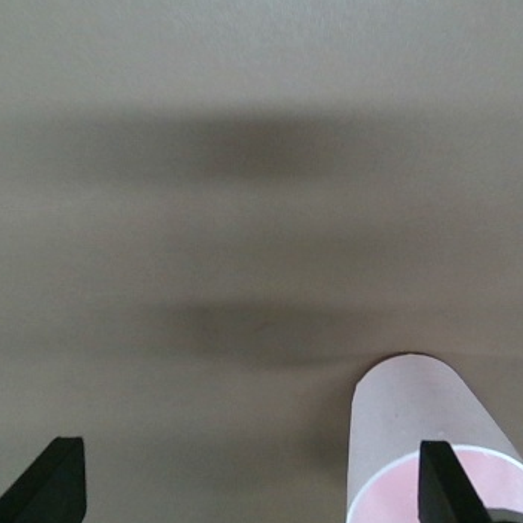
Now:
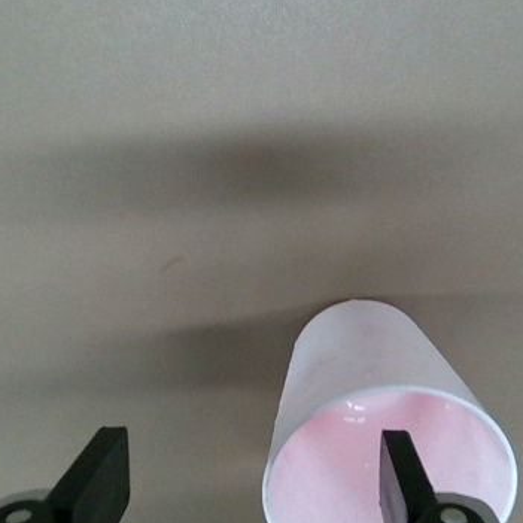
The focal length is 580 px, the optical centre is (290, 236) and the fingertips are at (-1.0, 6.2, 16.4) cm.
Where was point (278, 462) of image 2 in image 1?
[357, 508]
